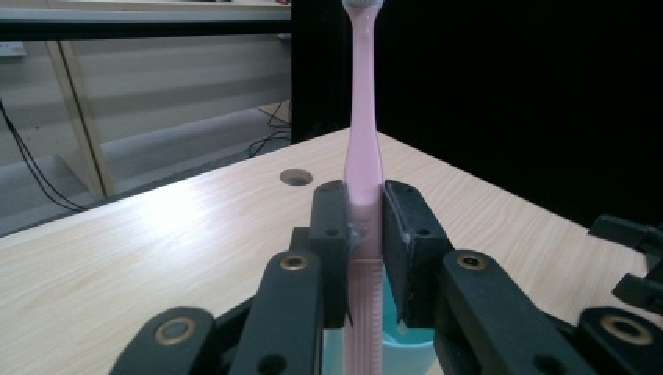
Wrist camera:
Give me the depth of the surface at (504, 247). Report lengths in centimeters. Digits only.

42.5

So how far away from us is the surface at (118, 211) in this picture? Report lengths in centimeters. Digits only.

39.5

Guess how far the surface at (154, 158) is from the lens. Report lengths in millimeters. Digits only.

1625

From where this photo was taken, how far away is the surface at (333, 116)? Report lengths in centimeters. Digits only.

141.2

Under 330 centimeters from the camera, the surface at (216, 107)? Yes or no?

yes

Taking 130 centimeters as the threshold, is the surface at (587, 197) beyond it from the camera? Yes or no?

no

